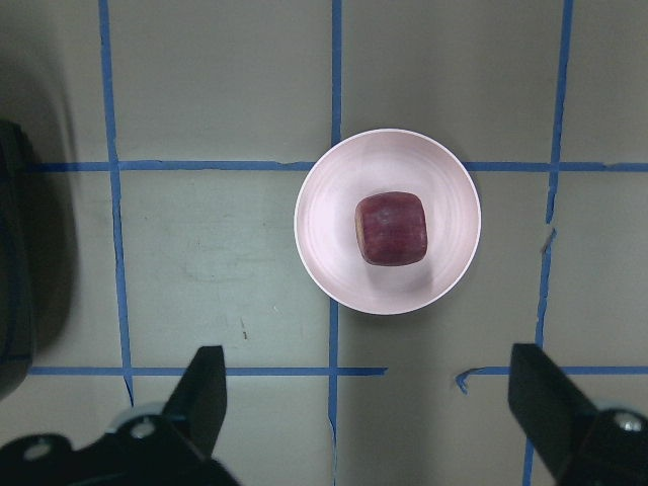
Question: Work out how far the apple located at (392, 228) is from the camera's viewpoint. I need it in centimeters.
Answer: 43.9

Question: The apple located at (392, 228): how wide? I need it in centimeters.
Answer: 6.5

